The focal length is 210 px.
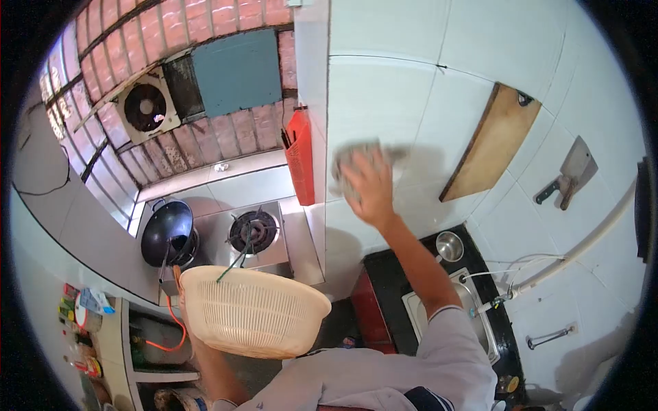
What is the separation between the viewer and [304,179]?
1.766 ft

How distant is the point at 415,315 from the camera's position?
64.3 centimetres

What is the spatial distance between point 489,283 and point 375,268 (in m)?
0.538

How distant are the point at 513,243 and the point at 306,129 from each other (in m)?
0.820

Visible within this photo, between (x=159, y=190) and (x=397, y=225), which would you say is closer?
(x=397, y=225)

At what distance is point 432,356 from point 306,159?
47.5 centimetres

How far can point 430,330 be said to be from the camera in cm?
31.3

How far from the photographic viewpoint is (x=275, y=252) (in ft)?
2.746

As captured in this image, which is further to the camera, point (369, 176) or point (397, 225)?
point (397, 225)

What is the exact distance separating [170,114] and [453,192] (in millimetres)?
1106

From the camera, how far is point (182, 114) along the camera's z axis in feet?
2.213

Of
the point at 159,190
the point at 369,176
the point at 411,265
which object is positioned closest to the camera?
the point at 369,176

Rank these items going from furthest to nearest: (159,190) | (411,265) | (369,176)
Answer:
(159,190) > (411,265) > (369,176)

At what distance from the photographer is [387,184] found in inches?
15.04

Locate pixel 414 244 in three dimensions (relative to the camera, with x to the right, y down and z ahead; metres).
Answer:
(0.174, 0.074, 0.408)

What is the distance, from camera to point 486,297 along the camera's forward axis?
0.655m

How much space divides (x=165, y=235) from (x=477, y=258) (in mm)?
1445

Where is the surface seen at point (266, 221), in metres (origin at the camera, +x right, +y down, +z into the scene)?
(-0.287, 0.054, 0.910)

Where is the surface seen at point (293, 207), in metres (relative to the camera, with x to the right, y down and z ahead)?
(-0.200, -0.011, 1.103)

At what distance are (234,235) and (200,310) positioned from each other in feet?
2.134

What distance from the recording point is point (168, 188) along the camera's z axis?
0.826m

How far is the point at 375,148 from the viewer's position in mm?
340

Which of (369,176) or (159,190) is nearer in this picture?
(369,176)
